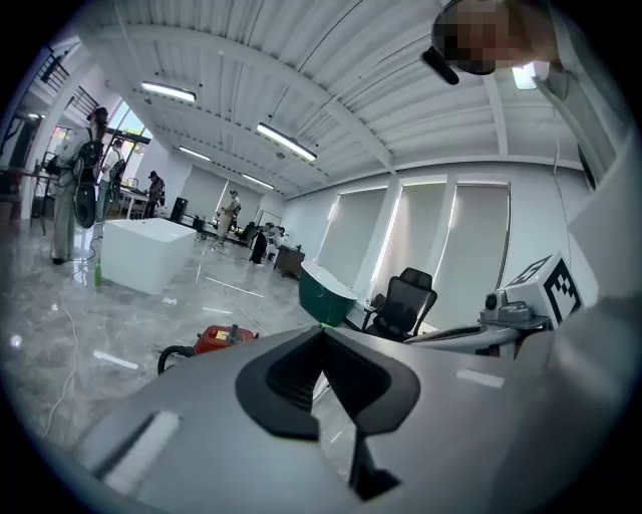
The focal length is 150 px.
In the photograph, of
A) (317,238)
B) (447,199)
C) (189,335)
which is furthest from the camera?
(317,238)

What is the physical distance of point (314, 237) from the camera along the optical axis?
4069 millimetres

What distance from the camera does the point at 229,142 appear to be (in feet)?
10.381

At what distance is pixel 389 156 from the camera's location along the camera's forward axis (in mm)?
2140

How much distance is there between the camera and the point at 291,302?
2.422m

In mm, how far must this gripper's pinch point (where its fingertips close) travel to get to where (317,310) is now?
2178

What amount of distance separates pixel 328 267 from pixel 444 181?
8.942 ft

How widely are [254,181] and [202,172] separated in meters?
1.828

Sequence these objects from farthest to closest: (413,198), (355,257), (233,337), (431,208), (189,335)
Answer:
(355,257) → (413,198) → (431,208) → (189,335) → (233,337)

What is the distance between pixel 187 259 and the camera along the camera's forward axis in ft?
6.579

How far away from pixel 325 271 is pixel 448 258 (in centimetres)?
209.7

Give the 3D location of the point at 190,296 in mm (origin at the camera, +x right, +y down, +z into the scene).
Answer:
(-1447, 470, 1356)

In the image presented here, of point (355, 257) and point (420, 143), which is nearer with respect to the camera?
point (420, 143)

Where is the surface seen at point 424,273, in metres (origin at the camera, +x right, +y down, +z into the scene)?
(1.113, 0.200, 1.410)

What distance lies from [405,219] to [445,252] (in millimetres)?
831

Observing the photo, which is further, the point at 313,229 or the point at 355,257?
the point at 313,229

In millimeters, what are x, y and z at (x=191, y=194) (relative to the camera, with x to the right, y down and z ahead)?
(-4258, -2006, 3926)

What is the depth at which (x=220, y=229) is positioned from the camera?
14.117 ft

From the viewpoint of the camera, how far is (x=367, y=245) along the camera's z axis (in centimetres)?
270.6

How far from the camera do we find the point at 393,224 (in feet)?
7.740

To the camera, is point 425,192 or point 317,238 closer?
point 425,192

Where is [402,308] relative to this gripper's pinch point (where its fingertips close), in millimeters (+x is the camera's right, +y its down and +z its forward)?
(857, 510, 1303)

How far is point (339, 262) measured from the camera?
316.2 cm

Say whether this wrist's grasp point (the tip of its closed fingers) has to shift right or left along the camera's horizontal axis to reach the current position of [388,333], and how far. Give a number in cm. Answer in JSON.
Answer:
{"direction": "right", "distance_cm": 70.5}

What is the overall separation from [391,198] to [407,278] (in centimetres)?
151.2

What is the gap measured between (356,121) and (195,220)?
5.505 m

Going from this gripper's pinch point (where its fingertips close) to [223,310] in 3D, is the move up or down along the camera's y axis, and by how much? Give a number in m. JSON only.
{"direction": "down", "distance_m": 0.557}
